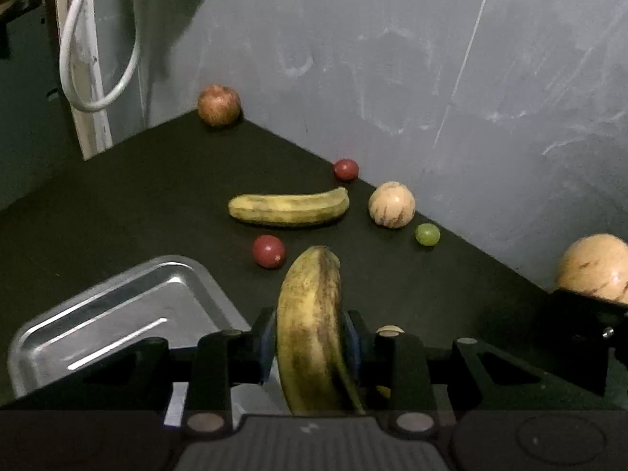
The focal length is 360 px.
Centring the metal tray at 113,322 horizontally in the photo means moving it to the right.
The green grape sits, compared with the apple, to the right in the photo.
Along the image's vertical axis, the apple is displaced from the small tan melon in this direction: up.
To reach the spotted ripe banana, the metal tray at 113,322 would have to move horizontally in the image, toward the right.
versus the spotted ripe banana, the apple in camera depth: farther
The horizontal direction the apple must move in the image to reach the small tan melon is right.
Pushing the spotted ripe banana to the metal tray at 113,322 moves it, in depth from the camera, farther
